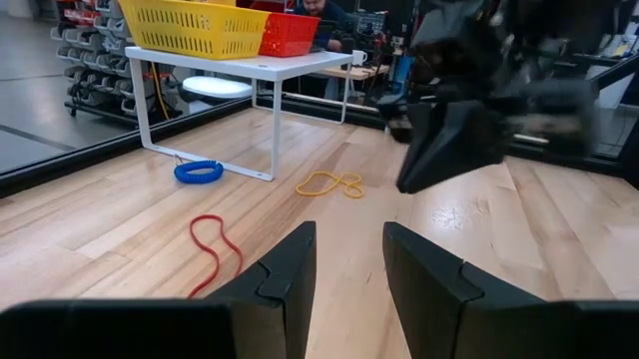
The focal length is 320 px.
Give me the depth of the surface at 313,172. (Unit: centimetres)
45.1 cm
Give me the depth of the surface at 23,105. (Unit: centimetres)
302.6 cm
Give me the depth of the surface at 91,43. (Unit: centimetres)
252.0 cm
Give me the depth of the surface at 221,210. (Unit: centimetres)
34.3 cm
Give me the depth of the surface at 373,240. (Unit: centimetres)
32.1 cm
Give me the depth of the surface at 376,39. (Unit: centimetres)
263.1 cm
